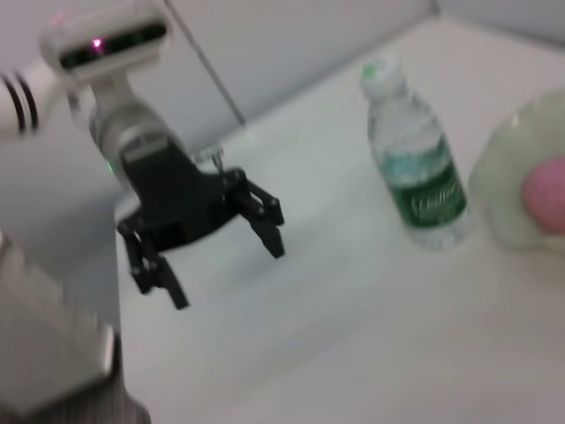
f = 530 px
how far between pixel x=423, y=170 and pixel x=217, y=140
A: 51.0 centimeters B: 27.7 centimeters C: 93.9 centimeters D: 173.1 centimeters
A

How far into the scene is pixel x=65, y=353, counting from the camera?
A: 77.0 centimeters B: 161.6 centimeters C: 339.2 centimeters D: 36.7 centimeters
B

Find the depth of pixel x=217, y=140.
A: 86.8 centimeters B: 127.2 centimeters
A

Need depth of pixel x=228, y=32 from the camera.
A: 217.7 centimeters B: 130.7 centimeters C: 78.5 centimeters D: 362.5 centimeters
C

